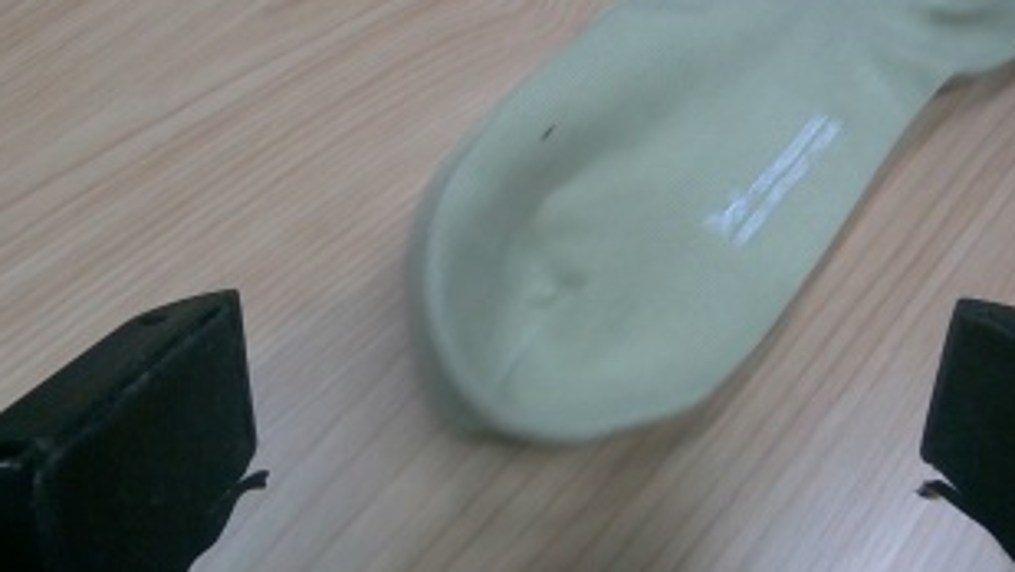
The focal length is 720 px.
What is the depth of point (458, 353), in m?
0.150
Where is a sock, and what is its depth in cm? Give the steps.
Location: (642, 205)
Endpoints: (571, 46), (816, 265)
Apparent size = sqrt((816 - 571)^2 + (265 - 46)^2) = 329 px
Physical size: about 8.1 cm
Distance = focal length * physical size / apparent size = 720 * 8.1 / 329 = 17.7 cm
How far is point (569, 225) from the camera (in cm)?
16.6
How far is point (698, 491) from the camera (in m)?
0.141
